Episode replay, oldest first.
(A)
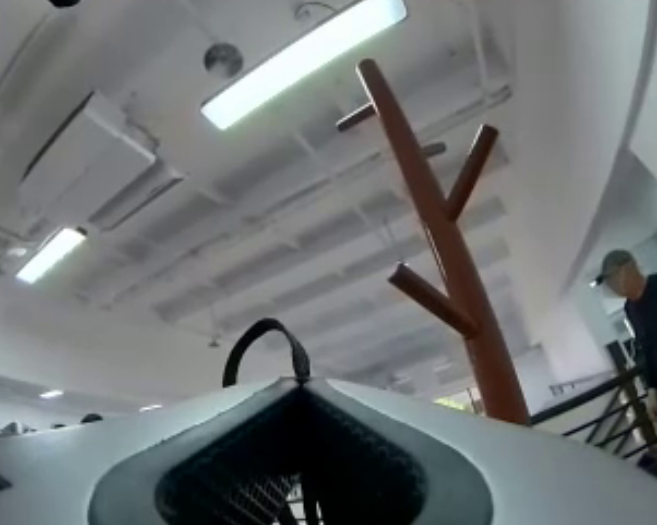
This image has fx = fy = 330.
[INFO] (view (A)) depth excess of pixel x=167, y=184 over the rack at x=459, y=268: 177 centimeters.
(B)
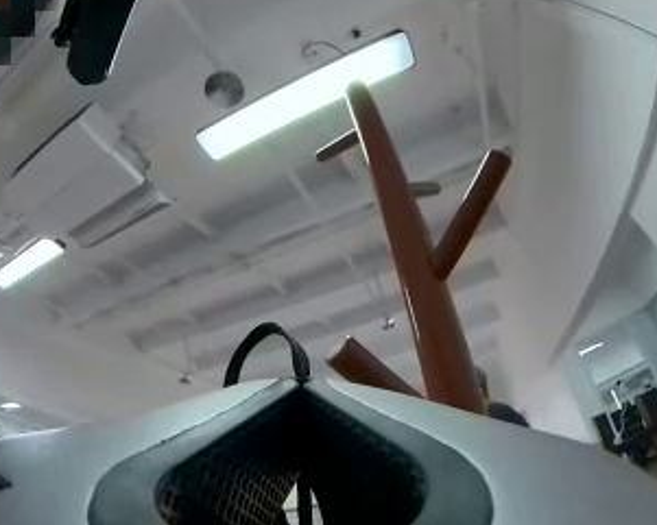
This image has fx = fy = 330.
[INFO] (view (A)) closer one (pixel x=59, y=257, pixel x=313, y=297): Pixel x=59, y=257.
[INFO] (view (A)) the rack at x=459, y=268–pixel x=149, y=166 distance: 217 centimeters.
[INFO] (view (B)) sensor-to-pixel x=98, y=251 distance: 301 centimeters.
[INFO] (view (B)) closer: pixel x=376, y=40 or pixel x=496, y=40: Pixel x=376, y=40.
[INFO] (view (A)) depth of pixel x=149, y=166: 191 centimeters.
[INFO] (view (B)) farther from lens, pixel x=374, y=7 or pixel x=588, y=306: Pixel x=588, y=306.
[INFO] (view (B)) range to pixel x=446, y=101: 232 centimeters.
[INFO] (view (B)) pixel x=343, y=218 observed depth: 308 centimeters.
